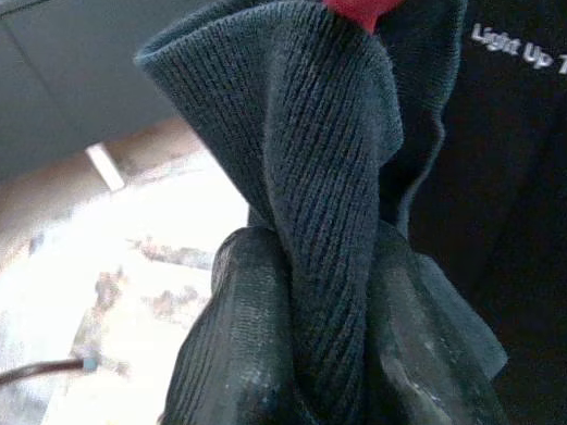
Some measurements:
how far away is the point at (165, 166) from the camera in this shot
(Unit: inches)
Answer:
49.9 in from the camera.
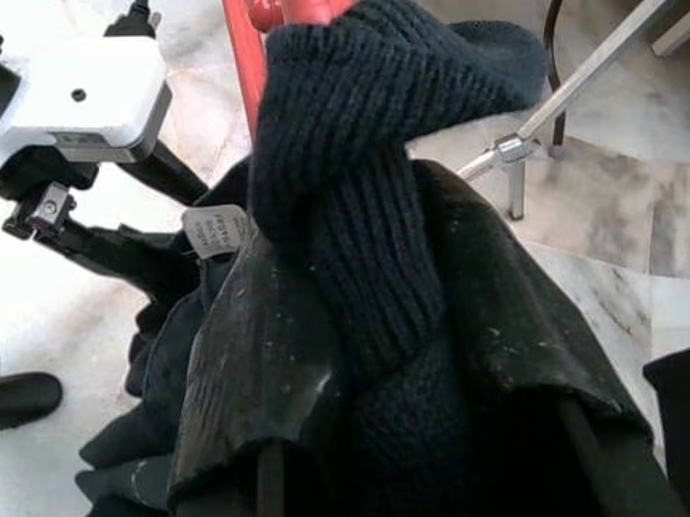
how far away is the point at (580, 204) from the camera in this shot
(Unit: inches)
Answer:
48.1 in from the camera.
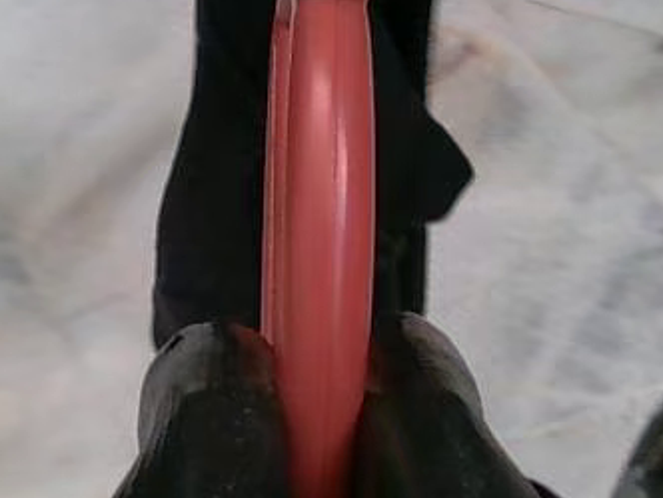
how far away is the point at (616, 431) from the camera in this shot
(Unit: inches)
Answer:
32.6 in from the camera.
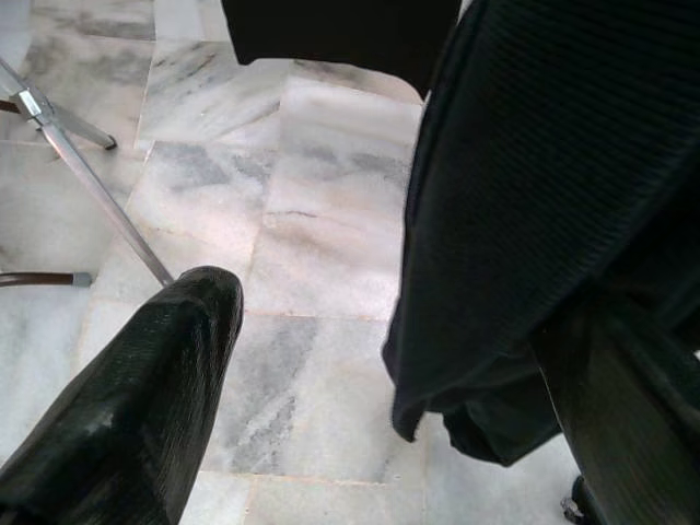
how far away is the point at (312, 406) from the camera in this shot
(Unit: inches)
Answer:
27.8 in from the camera.
